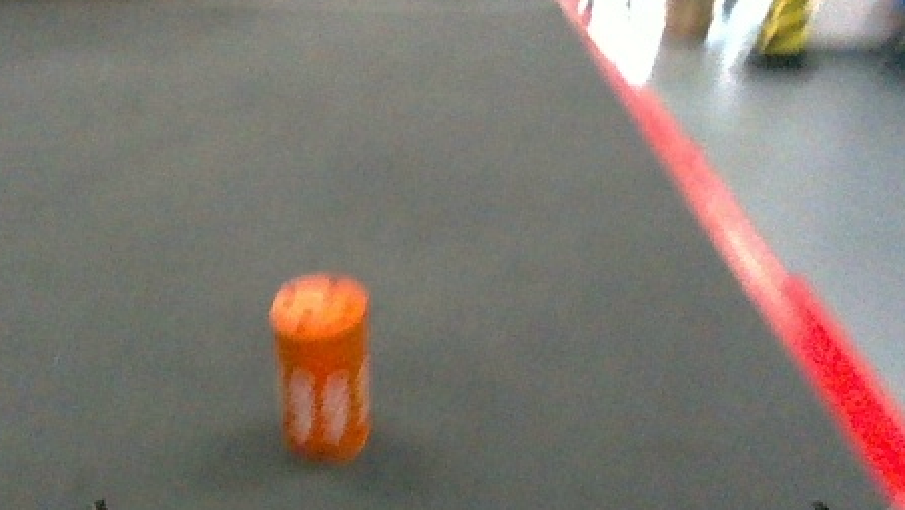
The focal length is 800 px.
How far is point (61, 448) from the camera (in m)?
0.41
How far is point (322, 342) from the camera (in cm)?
35.7
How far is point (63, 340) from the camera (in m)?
0.49
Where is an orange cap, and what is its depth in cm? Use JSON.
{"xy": [320, 366], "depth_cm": 36.3}
